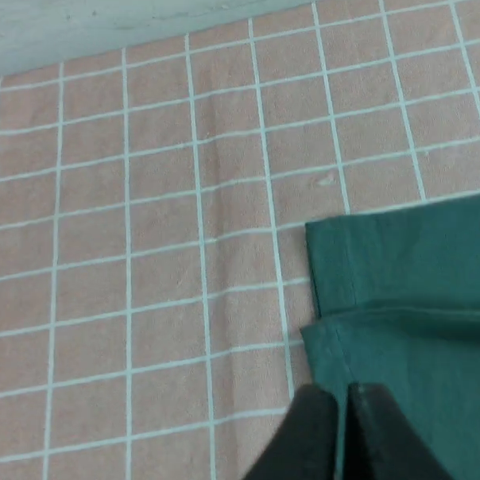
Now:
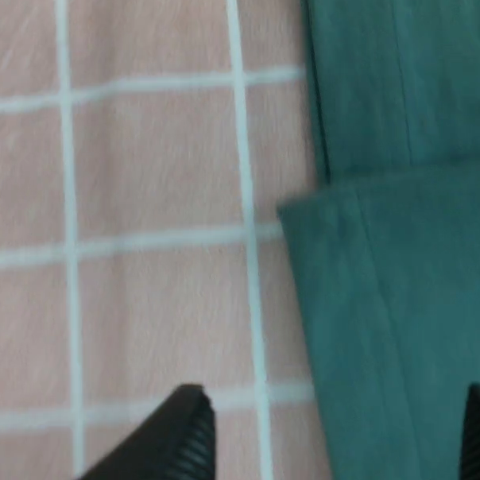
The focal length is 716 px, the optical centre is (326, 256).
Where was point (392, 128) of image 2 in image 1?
[347, 297]
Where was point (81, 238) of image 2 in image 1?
[212, 350]
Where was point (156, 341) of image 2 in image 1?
[245, 394]
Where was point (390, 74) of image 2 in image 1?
[345, 276]
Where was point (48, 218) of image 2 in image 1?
[197, 346]
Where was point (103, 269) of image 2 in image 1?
[221, 365]
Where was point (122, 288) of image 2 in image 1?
[230, 372]
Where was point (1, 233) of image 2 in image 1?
[176, 354]
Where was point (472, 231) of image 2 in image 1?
[384, 337]
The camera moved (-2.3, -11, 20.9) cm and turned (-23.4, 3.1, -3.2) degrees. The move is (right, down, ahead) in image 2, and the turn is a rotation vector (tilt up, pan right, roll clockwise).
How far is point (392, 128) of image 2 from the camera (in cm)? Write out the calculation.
Match in image 1: (347, 297)
Lens distortion: small
Corrected for the turn = (347, 297) rotated by (23.4, -3.1, 3.2) degrees = (314, -6)
Parallax in y = -6 - 128 = -134 px
Pixels from centre = -6 - 256 = -262 px
Depth = (focal length * move down - pixels from centre * move ahead) / parallax = (716 * (-11) - (-262) * 20.9) / (-134) = (-7876 - (-5475.8)) / (-134) = -2400.2 / (-134) = 17.9 cm
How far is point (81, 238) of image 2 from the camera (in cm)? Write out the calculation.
Match in image 1: (212, 350)
Lens distortion: small
Corrected for the turn = (212, 350) rotated by (23.4, -3.1, 3.2) degrees = (170, 43)
Parallax in y = 43 - 238 = -195 px
Pixels from centre = 43 - 256 = -213 px
Depth = (focal length * move down - pixels from centre * move ahead) / parallax = (716 * (-11) - (-213) * 20.9) / (-195) = (-7876 - (-4451.7)) / (-195) = -3424.3 / (-195) = 17.6 cm
